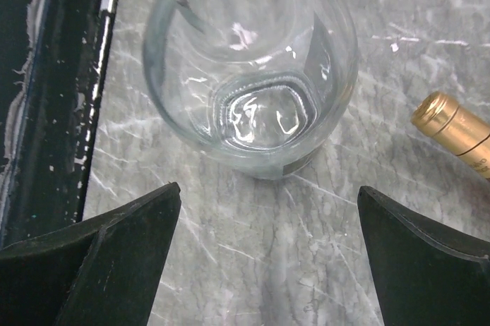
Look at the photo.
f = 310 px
In the real world, the longest dimension of the gold cap is about 44 mm.
The real width of the gold cap is roughly 26 mm.
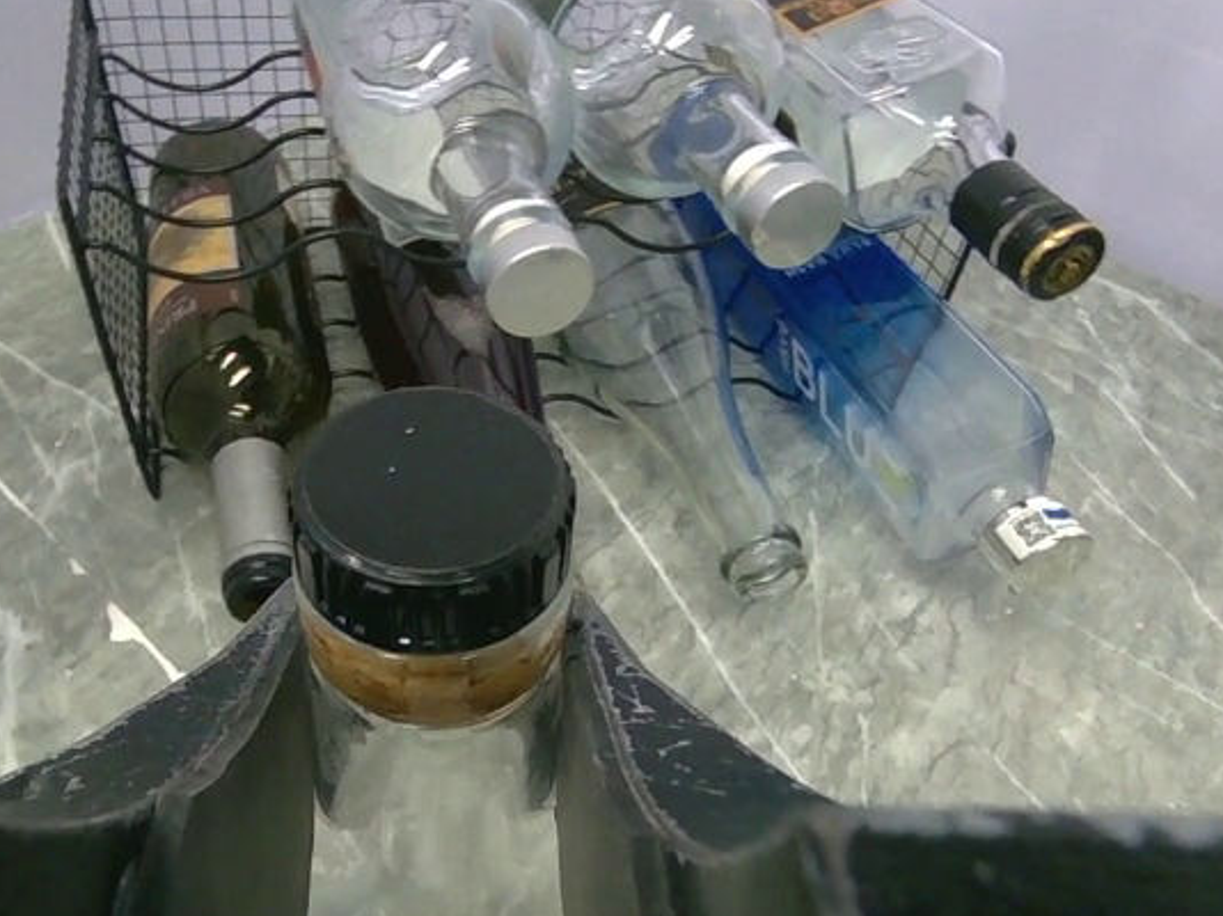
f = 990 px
The real width of the silver cap @ (782,198) is roughly 37 mm.
